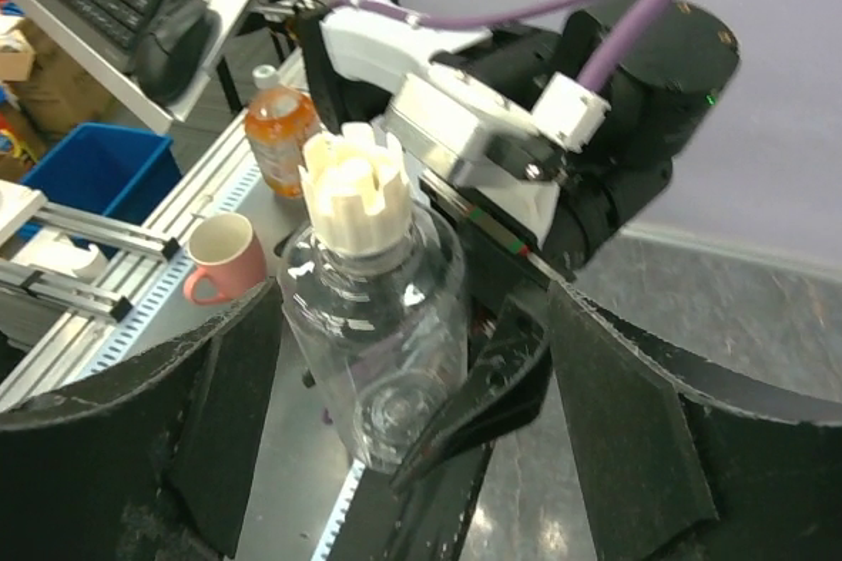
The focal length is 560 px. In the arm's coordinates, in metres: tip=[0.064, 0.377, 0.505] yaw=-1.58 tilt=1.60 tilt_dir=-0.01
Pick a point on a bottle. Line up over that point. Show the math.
Bottle: pixel (372, 275)
Going straight down, the gripper lands at: (424, 384)
Offset right in the image ≈ -0.013 m
Offset up in the image ≈ 0.017 m
Image right, in the arm's axes = (cos(yaw), sin(yaw)) = (cos(-1.58), sin(-1.58)) = (-0.009, -1.000)
Image up, in the arm's axes = (-sin(yaw), cos(yaw)) = (1.000, -0.009)
Move = offset right * image right + offset up * image up = -0.013 * (-0.009, -1.000) + 0.017 * (1.000, -0.009) = (0.017, 0.013) m
New position = tip + move = (0.064, 0.377) + (0.017, 0.013) = (0.081, 0.390) m
Length of the move = sqrt(0.017^2 + 0.013^2) = 0.021 m
Already lined up (within 0.02 m)? 0.021 >= 0.02, so no
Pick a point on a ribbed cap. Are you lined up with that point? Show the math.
Ribbed cap: pixel (356, 184)
Going straight down, the gripper lands at: (424, 384)
Offset right in the image ≈ -0.015 m
Offset up in the image ≈ 0.028 m
Image right, in the arm's axes = (cos(yaw), sin(yaw)) = (cos(-1.58), sin(-1.58)) = (-0.009, -1.000)
Image up, in the arm's axes = (-sin(yaw), cos(yaw)) = (1.000, -0.009)
Move = offset right * image right + offset up * image up = -0.015 * (-0.009, -1.000) + 0.028 * (1.000, -0.009) = (0.028, 0.015) m
New position = tip + move = (0.064, 0.377) + (0.028, 0.015) = (0.092, 0.392) m
Length of the move = sqrt(0.028^2 + 0.015^2) = 0.032 m
Lined up (within 0.02 m)? 0.032 >= 0.02, so no
